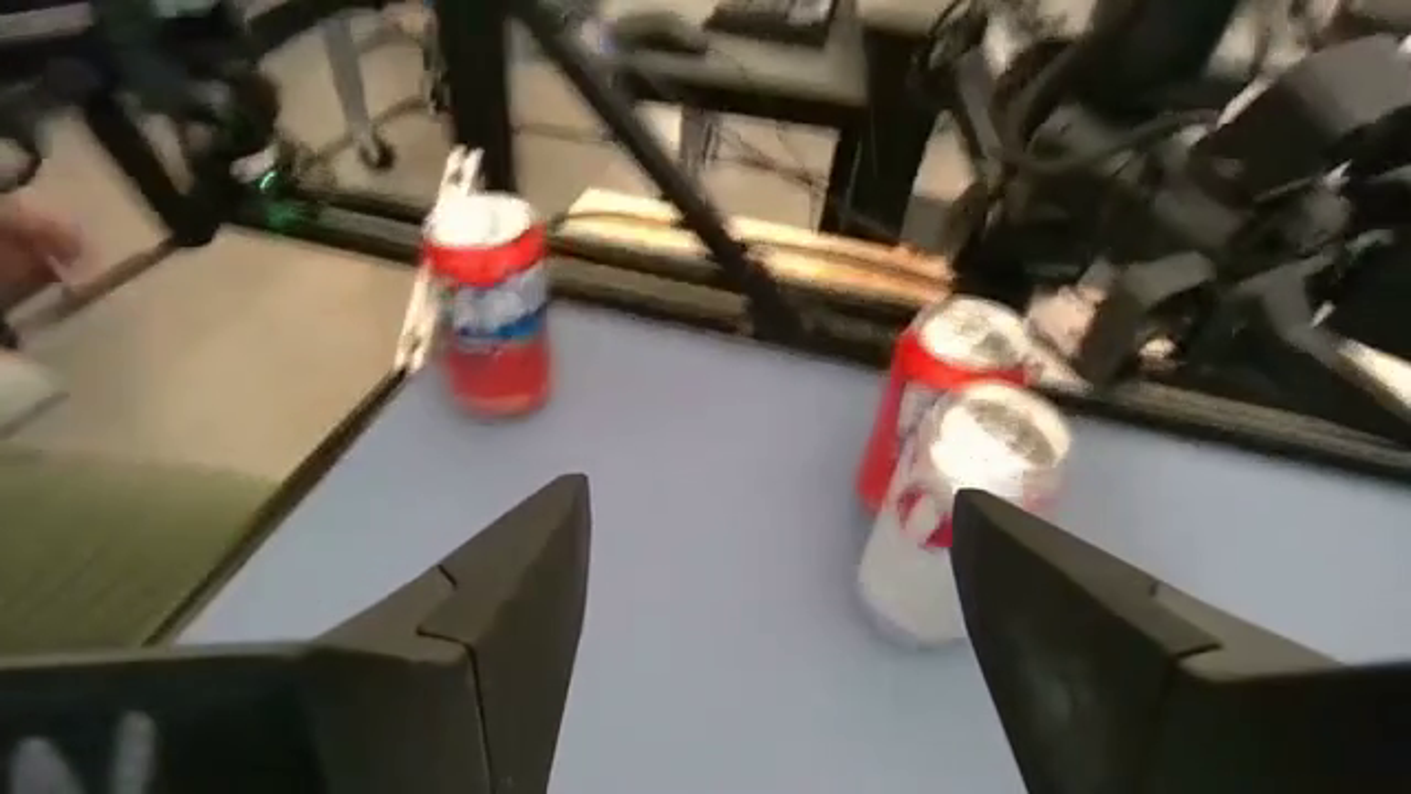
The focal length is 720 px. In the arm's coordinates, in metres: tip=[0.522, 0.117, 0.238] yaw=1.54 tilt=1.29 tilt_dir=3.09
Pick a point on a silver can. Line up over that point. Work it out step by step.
Silver can: at (949, 466)
Where the gripper would land: below the image
Gap right in the image ≈ 0.094 m
Gap up in the image ≈ 0.142 m
Image right, in the arm's axes = (cos(yaw), sin(yaw)) = (cos(1.54), sin(1.54)) = (0.031, 1.000)
Image up, in the arm's axes = (-sin(yaw), cos(yaw)) = (-1.000, 0.031)
Move = gap right × image right + gap up × image up = 0.094 × (0.031, 1.000) + 0.142 × (-1.000, 0.031) = (-0.139, 0.098) m
New position = tip + move = (0.522, 0.117) + (-0.139, 0.098) = (0.383, 0.215) m
Distance to move = √((-0.139)² + 0.098²) = 0.170 m
Lined up to begin with (within 0.02 m)? 0.170 ≥ 0.02, so no
